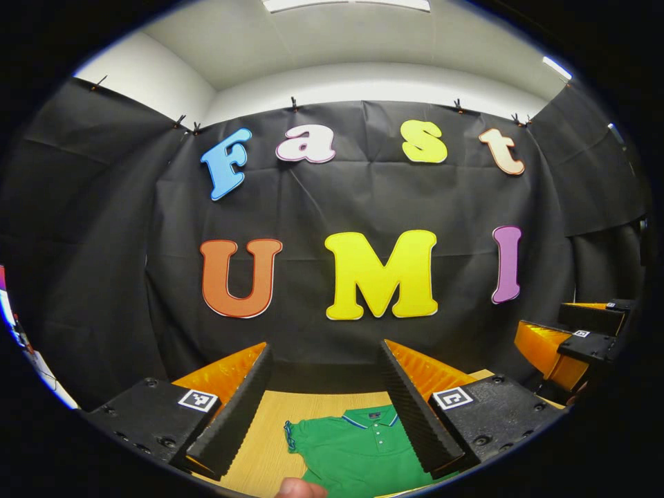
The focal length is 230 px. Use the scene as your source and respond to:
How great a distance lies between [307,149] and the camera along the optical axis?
0.76 meters

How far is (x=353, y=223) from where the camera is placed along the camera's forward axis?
0.66m

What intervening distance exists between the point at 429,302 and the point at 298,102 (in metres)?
1.16

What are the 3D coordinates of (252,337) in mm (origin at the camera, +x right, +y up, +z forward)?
(-245, -307, 598)

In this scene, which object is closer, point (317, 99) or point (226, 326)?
point (226, 326)

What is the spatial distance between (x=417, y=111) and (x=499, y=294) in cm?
95.1

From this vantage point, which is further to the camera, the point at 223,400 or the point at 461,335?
the point at 461,335

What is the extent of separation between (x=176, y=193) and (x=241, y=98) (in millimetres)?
939

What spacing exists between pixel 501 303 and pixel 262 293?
76.7cm

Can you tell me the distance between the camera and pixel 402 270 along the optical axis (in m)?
0.61

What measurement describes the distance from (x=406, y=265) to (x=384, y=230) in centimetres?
13.4

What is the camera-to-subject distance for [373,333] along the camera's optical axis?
58.9 cm

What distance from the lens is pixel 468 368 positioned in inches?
21.49

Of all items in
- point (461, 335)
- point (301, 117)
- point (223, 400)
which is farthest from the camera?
point (301, 117)

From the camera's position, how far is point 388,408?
1.559 feet

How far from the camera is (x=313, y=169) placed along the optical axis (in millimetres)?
730

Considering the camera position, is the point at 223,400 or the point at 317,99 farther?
the point at 317,99

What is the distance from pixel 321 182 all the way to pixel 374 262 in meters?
0.35

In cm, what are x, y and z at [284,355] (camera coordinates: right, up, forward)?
(-14.1, -36.4, 58.2)

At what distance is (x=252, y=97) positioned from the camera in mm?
1043

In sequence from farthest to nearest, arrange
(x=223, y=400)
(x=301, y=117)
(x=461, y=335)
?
(x=301, y=117), (x=461, y=335), (x=223, y=400)

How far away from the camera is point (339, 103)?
823 millimetres

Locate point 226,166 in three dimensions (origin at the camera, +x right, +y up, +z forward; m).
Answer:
(-0.428, 0.384, 0.769)
